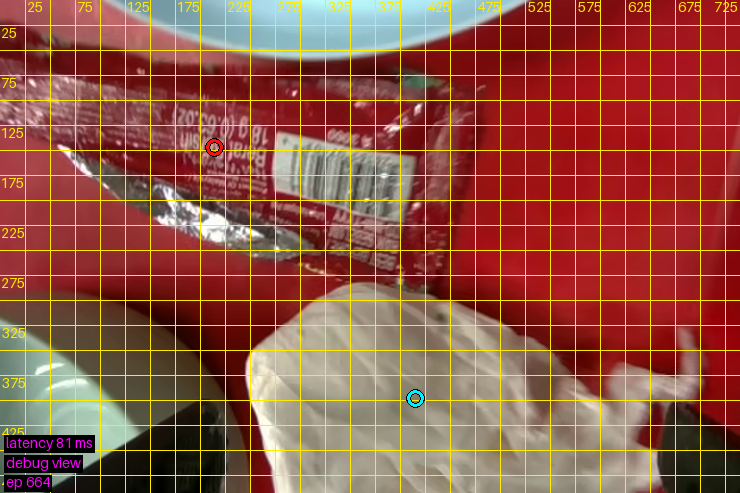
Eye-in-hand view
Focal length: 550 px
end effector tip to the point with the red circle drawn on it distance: 81 mm.
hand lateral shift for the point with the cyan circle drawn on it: 5 mm to the left.
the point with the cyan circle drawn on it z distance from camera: 105 mm.
